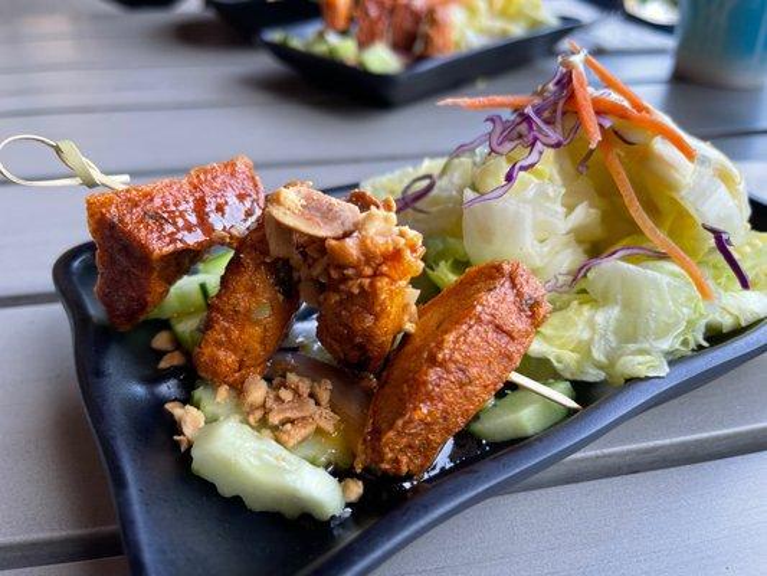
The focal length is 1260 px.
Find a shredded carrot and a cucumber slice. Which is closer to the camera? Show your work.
Shredded carrot: at (648, 223), depth ~ 35.2 cm
Cucumber slice: at (264, 473), depth ~ 29.0 cm
Comparison: 29.0 < 35.2
Answer: cucumber slice
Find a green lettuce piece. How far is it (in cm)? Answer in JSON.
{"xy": [623, 323], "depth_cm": 34.9}
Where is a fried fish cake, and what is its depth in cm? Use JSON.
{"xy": [451, 365], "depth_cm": 29.7}
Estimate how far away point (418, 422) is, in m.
0.29
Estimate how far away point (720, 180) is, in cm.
36.8
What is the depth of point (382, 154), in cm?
51.0
